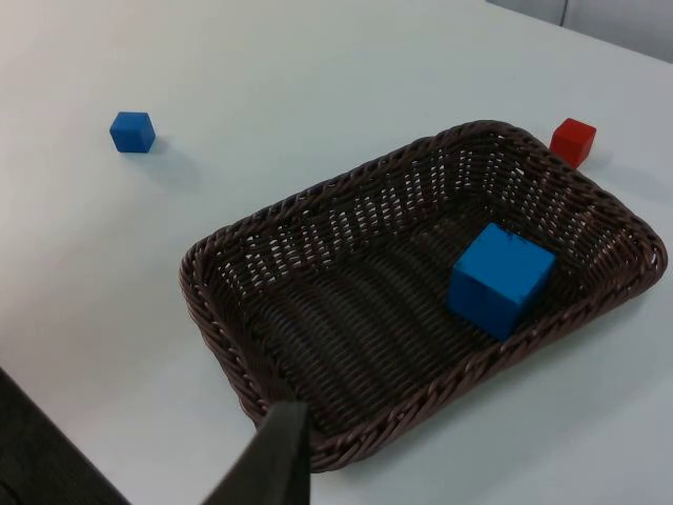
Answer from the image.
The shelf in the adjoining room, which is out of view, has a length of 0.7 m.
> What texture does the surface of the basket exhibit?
The basket has a woven, wicker-like texture.
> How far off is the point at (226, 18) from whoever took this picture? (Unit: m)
around 0.793 metres
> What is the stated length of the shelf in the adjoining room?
0.7 m
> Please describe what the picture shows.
The picture shows a dark brown basket containing a blue block on a pale surface, with a smaller blue block and a red block lying outside it and dark gripper parts at the lower left.
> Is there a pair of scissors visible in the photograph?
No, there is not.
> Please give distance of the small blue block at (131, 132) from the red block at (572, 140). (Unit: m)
around 0.403 metres
